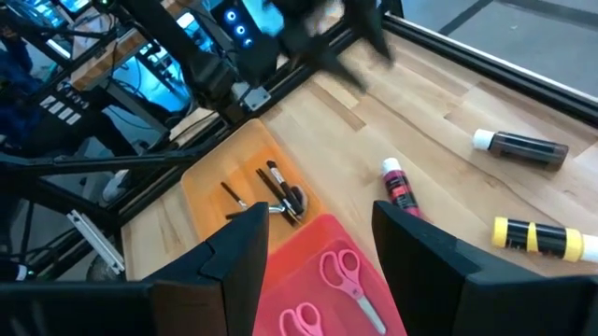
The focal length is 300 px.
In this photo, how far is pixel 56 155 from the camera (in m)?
1.654

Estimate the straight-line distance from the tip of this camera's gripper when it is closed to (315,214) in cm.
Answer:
37.7

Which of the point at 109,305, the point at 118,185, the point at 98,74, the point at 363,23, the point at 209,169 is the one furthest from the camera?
the point at 98,74

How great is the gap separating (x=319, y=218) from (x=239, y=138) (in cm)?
25.5

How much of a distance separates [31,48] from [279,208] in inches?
67.83

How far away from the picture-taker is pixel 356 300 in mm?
387

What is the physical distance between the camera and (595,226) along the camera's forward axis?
32.9cm

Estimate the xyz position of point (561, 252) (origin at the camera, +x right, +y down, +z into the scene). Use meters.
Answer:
(0.271, 0.089, 0.310)

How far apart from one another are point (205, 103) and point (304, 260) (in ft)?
1.170

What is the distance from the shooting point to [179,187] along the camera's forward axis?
66.3 cm

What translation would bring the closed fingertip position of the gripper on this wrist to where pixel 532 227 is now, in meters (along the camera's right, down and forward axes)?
(0.244, 0.048, 0.217)

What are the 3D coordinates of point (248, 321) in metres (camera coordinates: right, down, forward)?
(-0.013, 0.040, 0.078)

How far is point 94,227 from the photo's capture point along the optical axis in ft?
2.017

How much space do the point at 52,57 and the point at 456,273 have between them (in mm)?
1966

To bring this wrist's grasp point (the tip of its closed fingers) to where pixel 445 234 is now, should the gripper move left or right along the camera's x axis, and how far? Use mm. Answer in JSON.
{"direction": "right", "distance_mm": 28}

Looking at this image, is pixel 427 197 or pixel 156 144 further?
pixel 156 144

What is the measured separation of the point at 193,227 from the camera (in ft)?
1.913

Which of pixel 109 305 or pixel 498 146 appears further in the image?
pixel 498 146

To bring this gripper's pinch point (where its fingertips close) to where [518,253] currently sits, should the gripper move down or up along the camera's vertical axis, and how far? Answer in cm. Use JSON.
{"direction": "down", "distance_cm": 8.2}

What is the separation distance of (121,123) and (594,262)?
82.94 inches

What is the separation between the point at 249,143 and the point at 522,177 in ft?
1.454

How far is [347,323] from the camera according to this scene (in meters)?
0.381

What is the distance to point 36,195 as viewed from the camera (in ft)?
1.780

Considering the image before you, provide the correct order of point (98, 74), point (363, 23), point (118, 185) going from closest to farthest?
point (363, 23), point (118, 185), point (98, 74)

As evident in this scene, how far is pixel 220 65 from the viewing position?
1.841ft

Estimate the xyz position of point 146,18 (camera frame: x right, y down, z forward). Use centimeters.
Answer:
(-23.6, -23.1, 47.0)

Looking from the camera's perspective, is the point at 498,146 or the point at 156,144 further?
the point at 156,144
